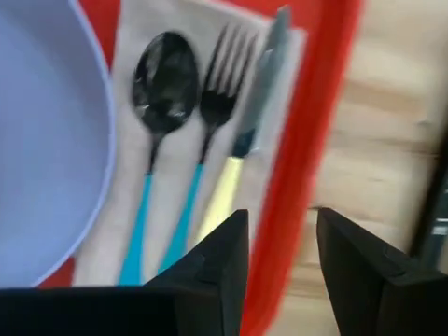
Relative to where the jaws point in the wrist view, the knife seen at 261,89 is 0.033 m up.
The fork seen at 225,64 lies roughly 0.134 m from the fingertips.
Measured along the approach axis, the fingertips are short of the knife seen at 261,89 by 0.124 m.
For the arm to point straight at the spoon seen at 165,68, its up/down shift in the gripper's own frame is 0.048 m up.
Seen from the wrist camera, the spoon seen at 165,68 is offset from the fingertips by 0.069 m to the left.
